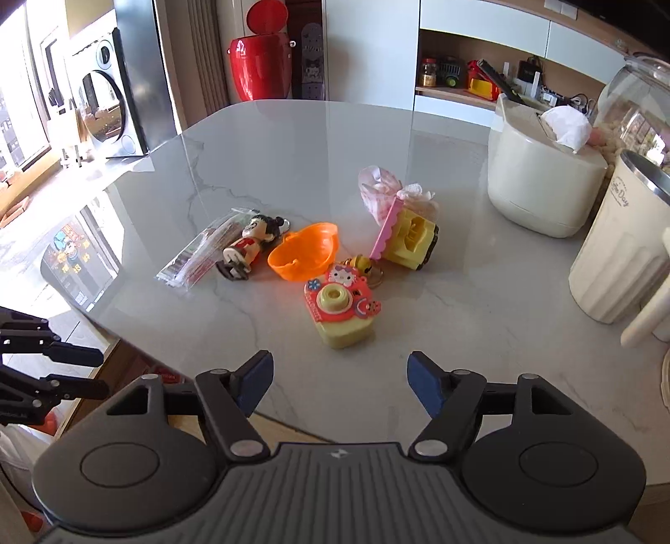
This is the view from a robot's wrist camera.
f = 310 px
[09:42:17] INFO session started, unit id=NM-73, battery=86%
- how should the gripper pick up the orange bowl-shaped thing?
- pinch it gently by the rim, taking care not to knock the toys right beside it.
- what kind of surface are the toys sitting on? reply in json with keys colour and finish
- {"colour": "white with grey veins", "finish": "glossy, marble-look"}
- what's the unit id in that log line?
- it's NM-73
- How much distance separates the camera from the marble table at column 460, row 318?
- 24.7 centimetres
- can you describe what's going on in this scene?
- a black gripper is reaching towards a glossy marble-look table with a few small toys in the middle, including a mickey mouse figure and an orange bowl-shaped piece. a white tissue box and a cream ribbed container stand on the right. behind the table there's a red bin, white cabinets with a cluttered shelf, and a washing machine off to the left.
